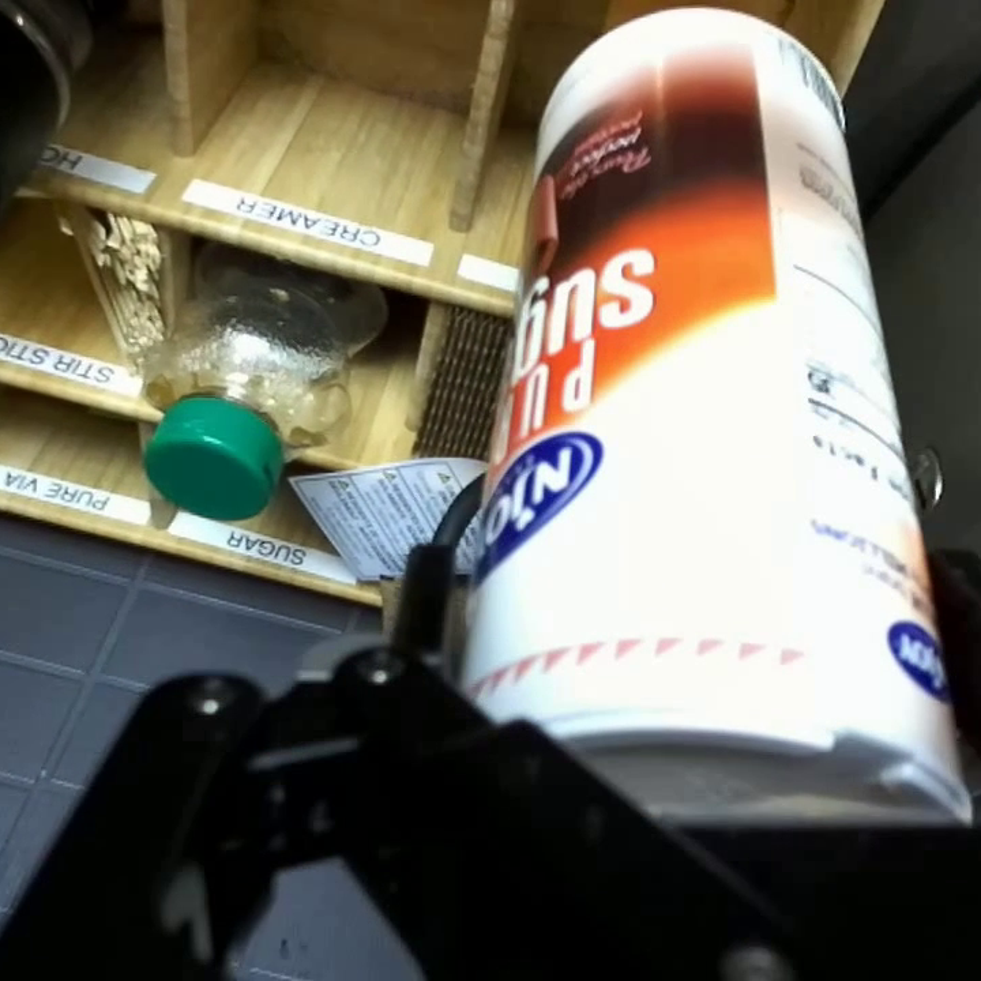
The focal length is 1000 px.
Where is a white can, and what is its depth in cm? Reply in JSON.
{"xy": [701, 631], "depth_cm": 13.0}
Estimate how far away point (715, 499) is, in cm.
14.5
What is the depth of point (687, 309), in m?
0.172
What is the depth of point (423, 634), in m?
0.130
